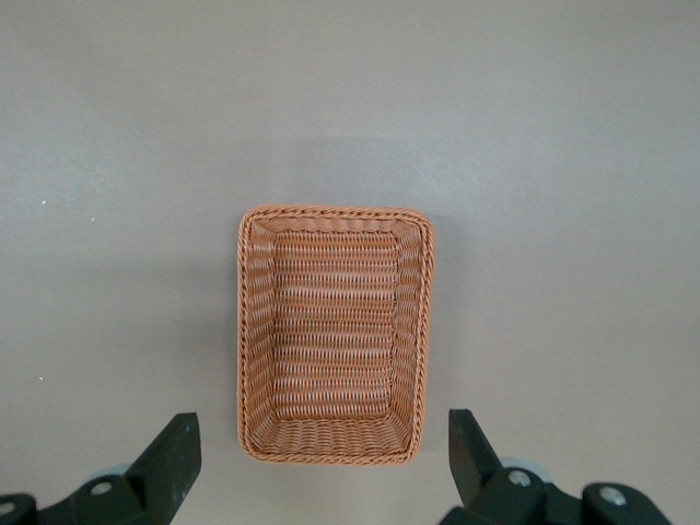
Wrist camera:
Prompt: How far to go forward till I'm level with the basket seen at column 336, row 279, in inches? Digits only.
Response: 16.7

